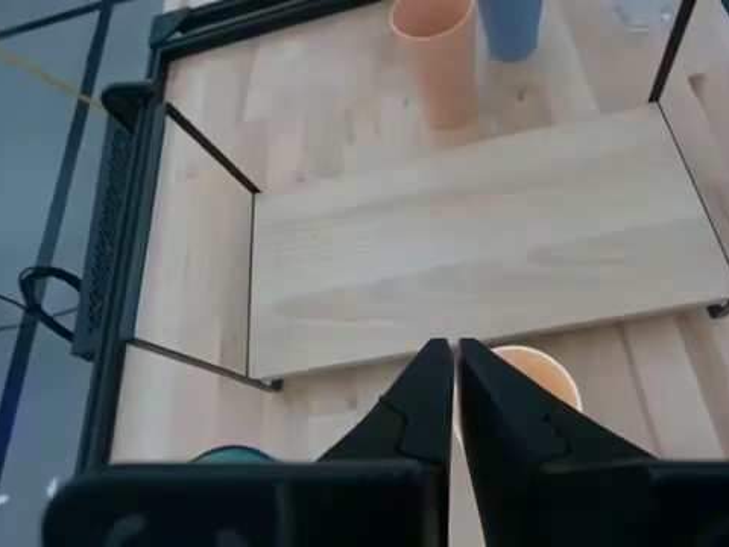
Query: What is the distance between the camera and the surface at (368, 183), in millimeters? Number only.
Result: 487
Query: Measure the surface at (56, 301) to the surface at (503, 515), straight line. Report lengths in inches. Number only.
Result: 75.8
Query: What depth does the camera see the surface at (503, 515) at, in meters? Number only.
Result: 0.071
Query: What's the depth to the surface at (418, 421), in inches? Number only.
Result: 2.7
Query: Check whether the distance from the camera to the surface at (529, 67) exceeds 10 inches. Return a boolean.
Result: true
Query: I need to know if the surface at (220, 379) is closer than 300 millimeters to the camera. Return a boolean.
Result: false
